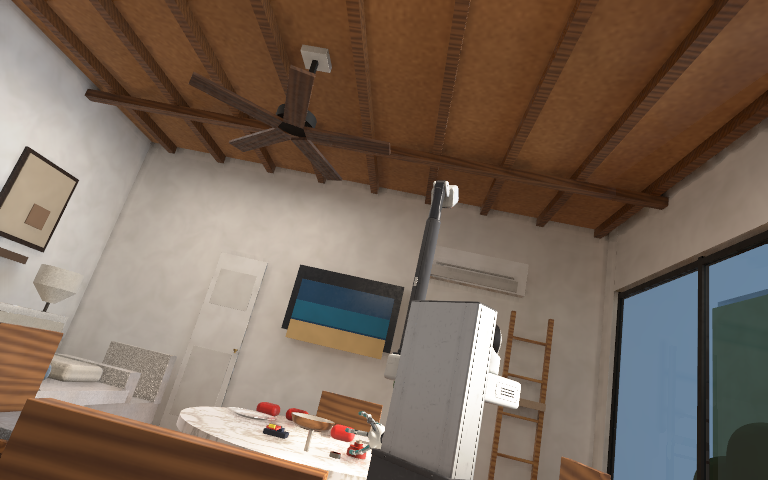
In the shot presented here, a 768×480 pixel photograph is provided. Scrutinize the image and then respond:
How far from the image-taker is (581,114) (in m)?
3.642

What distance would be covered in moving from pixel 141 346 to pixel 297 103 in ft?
12.789

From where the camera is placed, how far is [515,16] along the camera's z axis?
9.503ft

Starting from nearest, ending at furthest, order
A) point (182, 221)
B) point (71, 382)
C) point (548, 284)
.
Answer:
point (71, 382)
point (548, 284)
point (182, 221)

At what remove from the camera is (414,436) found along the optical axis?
47.14 inches

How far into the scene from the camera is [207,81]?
308.2 centimetres

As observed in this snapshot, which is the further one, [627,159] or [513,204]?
[513,204]

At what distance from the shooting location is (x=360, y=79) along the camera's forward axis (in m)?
3.691

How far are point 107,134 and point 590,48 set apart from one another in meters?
5.323

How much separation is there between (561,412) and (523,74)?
367.4cm

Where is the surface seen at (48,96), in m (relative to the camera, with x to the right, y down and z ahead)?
(-3.414, -1.460, 4.485)

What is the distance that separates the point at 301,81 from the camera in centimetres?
282.9

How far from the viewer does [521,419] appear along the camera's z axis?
4.920 metres

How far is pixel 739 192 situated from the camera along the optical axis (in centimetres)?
333.3

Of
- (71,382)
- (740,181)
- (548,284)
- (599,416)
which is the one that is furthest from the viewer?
(548,284)

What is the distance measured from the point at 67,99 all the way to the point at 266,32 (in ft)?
9.166

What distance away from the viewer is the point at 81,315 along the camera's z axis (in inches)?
213.84

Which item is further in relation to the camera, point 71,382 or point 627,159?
point 627,159

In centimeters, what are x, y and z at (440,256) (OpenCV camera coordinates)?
(69.5, 20.3, 542.4)

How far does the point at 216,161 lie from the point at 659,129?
518.5cm

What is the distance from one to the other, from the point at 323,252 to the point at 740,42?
4365 mm

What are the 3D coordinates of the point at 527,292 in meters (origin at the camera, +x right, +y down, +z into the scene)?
(1.749, 0.640, 5.374)

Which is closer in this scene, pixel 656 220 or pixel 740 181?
pixel 740 181
